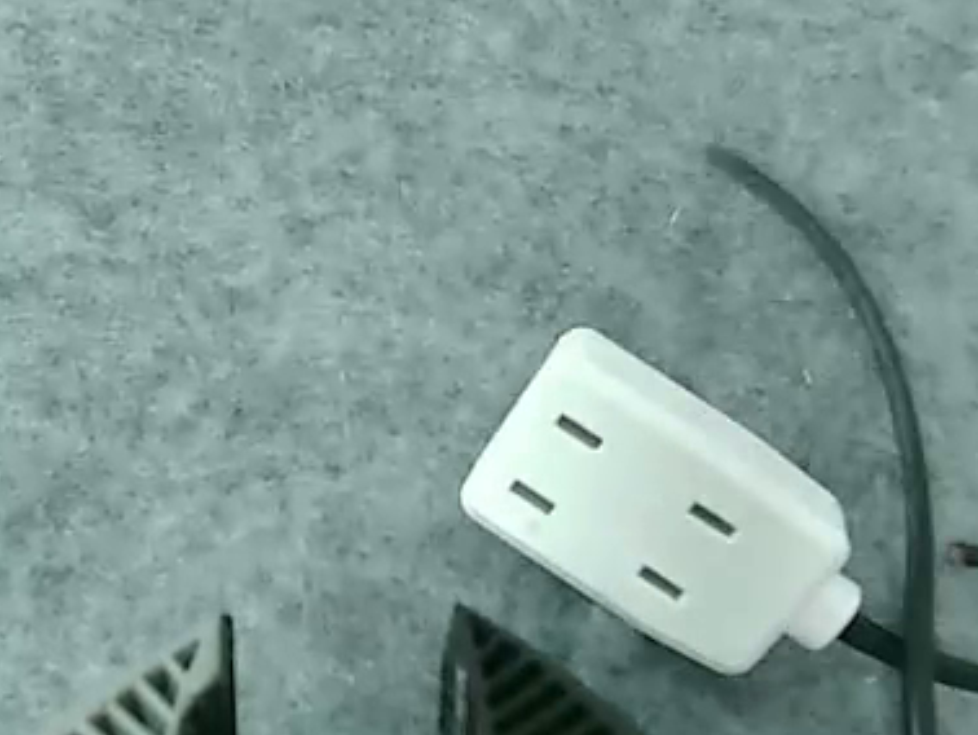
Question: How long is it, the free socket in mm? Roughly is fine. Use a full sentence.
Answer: The object referred to as the free socket is roughly 56mm long.

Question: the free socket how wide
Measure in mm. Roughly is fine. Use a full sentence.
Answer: In reality, the free socket is 32mm wide.

